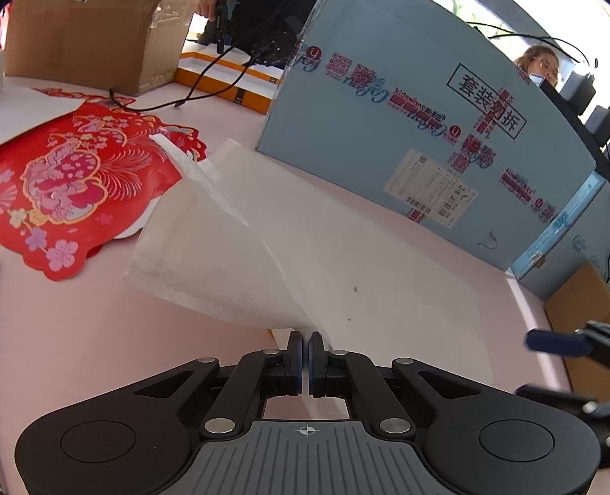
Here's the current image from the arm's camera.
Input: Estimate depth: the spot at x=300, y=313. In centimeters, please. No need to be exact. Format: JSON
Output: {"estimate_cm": 14}
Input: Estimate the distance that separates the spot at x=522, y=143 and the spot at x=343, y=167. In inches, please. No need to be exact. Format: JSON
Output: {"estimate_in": 10}
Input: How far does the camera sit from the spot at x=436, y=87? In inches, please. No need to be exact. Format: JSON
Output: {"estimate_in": 12}
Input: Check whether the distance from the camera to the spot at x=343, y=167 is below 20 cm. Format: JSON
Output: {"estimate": false}
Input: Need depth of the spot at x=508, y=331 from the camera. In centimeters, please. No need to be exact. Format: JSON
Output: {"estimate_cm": 33}
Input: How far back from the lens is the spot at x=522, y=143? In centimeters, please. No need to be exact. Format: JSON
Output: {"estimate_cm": 32}
